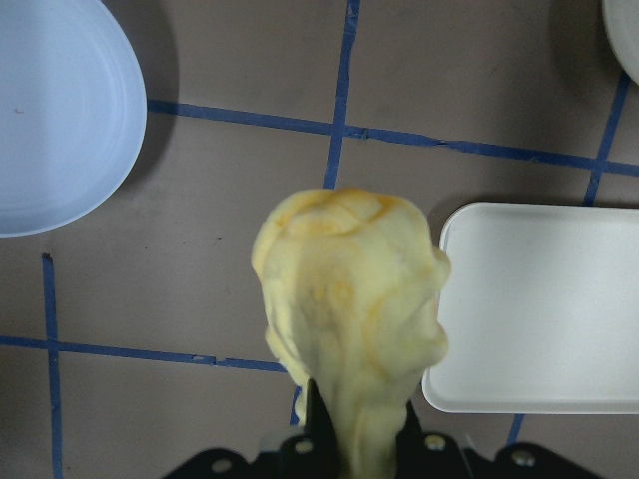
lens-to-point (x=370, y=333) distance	5.0 inches.
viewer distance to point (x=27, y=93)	14.8 inches.
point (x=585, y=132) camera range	15.9 inches.
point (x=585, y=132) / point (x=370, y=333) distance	14.6 inches.
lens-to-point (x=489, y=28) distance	14.8 inches.
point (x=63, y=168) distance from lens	15.6 inches.
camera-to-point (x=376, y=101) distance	15.4 inches.
